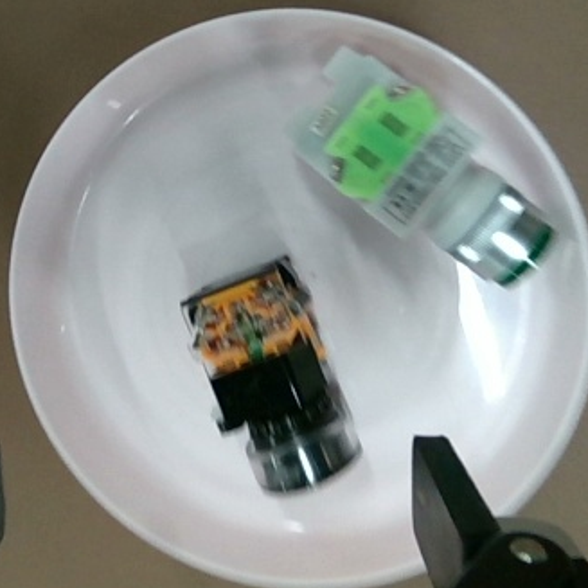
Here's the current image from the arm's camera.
[request] What depth does the camera see the plate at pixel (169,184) at, in inches? No need to be exact.
[reply] About 9 in.
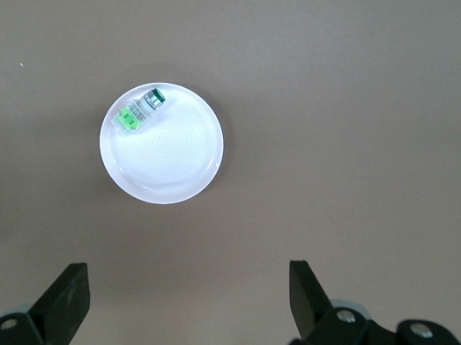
[request] What depth does the camera see the plate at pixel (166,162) at, in inches? No need to be exact.
[reply] About 21 in.
